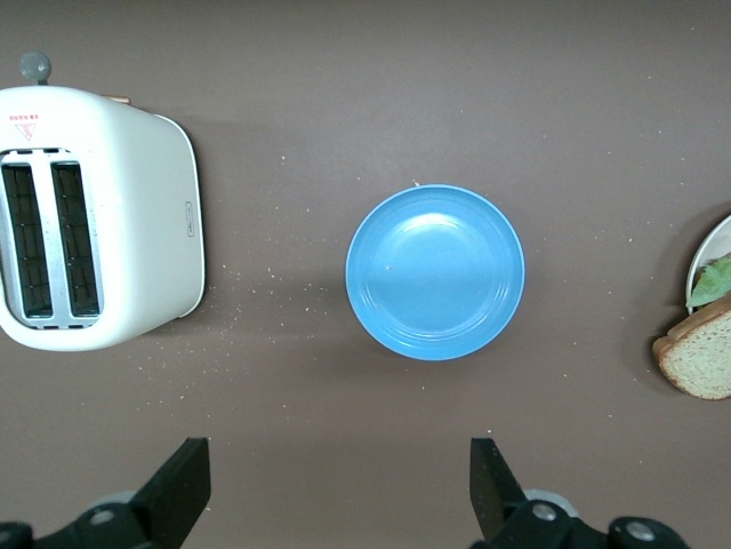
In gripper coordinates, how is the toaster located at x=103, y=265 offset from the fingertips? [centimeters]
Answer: left: 21.0, up: 5.6, forward: 20.4
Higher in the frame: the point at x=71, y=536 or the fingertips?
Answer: the fingertips
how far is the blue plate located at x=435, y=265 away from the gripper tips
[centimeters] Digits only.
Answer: 36.4
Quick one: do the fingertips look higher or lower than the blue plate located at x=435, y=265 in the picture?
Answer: lower
